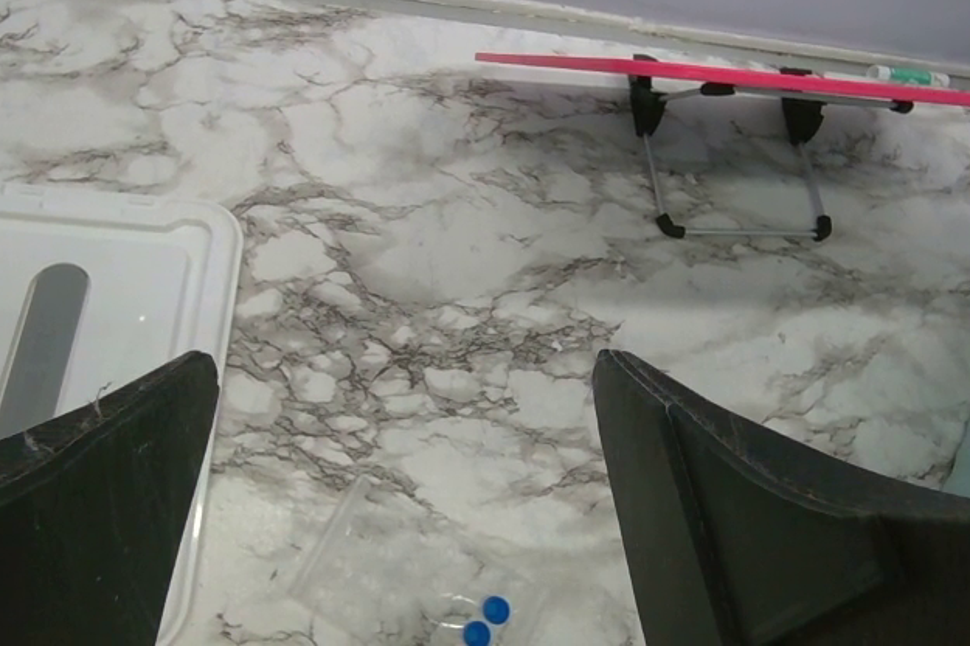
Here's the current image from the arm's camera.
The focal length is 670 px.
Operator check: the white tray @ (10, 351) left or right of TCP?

Left.

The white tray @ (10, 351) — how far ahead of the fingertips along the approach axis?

152 millimetres from the fingertips.

